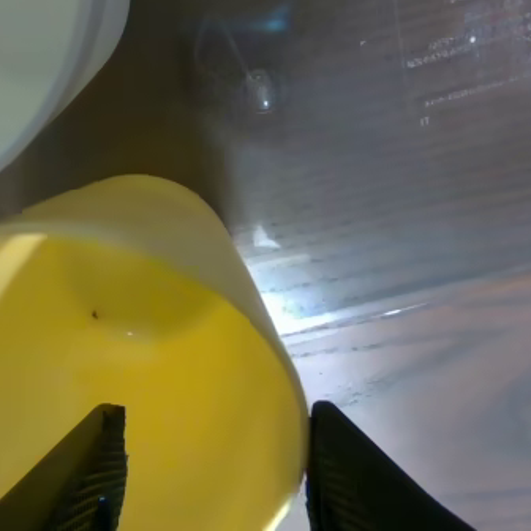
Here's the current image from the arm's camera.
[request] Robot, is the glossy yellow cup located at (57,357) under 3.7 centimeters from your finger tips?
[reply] No.
